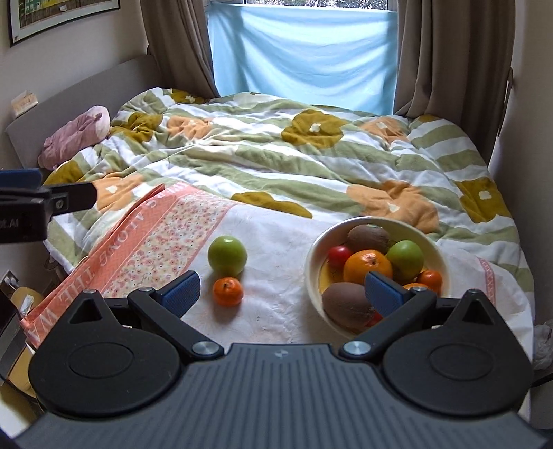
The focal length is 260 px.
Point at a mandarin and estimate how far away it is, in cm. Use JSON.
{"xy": [227, 292], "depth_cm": 29.5}
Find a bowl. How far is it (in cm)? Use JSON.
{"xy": [312, 257], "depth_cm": 32.4}
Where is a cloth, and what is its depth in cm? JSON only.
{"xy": [276, 225], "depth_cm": 41.6}
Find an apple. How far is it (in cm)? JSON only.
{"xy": [226, 255], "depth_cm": 32.3}
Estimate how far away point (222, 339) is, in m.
0.275
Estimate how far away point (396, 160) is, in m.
0.807
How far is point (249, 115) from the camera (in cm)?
119.6
